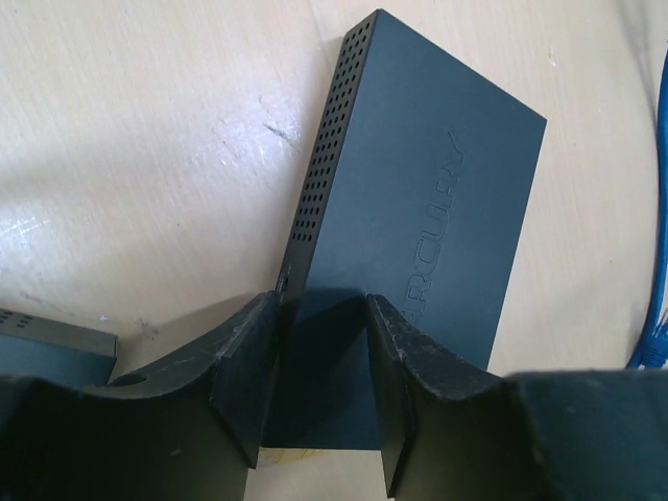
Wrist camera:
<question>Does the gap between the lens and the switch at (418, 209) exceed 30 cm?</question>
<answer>No.</answer>
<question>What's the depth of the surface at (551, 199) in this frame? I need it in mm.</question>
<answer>231 mm.</answer>
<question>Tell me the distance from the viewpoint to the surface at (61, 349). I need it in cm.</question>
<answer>10.6 cm.</answer>
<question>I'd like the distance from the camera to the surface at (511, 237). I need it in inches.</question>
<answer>7.2 in.</answer>
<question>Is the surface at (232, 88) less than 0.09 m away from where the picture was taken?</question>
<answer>No.</answer>
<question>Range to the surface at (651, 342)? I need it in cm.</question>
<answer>28.7 cm.</answer>
